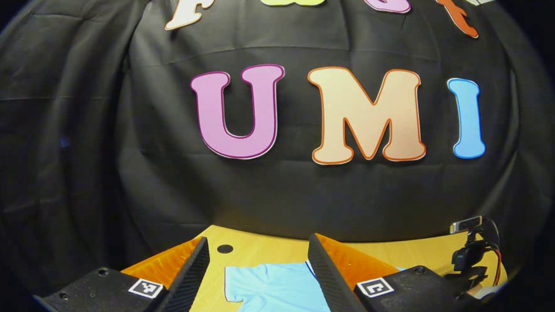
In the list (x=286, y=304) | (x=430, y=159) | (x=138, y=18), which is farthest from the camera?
(x=138, y=18)

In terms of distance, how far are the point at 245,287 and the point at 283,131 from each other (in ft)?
1.591

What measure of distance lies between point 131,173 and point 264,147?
575mm

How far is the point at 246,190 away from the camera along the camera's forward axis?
629 millimetres

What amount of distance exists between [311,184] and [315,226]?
6.72 inches

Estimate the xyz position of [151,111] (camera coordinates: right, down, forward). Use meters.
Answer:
(-0.473, -0.191, 0.640)

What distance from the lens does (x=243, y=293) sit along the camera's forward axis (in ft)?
1.232

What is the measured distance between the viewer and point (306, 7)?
0.459m

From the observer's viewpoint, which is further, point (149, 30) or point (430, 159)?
point (149, 30)

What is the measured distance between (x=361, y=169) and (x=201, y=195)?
539 millimetres

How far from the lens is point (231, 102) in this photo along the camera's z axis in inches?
22.24

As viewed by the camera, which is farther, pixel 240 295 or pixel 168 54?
pixel 168 54

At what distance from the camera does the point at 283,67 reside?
51.4 centimetres

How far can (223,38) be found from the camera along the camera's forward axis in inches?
20.76

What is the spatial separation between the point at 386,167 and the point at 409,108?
0.198 meters

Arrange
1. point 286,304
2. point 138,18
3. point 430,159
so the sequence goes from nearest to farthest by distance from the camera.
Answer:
point 286,304
point 430,159
point 138,18

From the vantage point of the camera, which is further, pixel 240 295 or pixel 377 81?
pixel 377 81

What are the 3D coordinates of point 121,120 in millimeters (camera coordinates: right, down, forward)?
(-646, -168, 648)

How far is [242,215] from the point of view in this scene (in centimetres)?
66.4

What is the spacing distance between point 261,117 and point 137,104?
54.3 cm

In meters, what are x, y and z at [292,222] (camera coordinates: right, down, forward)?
(0.052, 0.245, 0.624)

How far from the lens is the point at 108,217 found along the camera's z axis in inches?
23.32

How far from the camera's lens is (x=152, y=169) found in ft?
2.227
